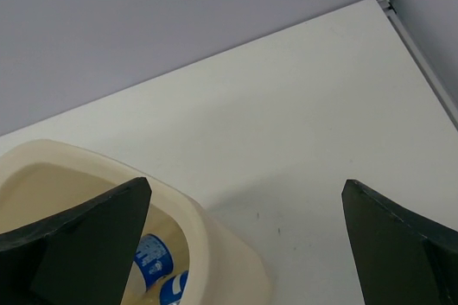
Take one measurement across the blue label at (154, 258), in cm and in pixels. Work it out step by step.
True size ≈ 3.9 cm
Edge pixels: (138, 266), (170, 252)
Size in pixels = √((170 − 138)² + (266 − 252)²) = 35 px
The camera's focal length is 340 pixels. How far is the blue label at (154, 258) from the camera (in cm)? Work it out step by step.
Distance = focal length × true size / size in pixels = 340 × 3.9 / 35 = 37.9 cm
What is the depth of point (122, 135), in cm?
57.0
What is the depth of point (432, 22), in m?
0.50
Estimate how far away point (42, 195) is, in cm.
27.6
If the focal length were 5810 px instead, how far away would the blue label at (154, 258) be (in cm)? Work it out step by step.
Distance = focal length × true size / size in pixels = 5810 × 3.9 / 35 = 647.4 cm
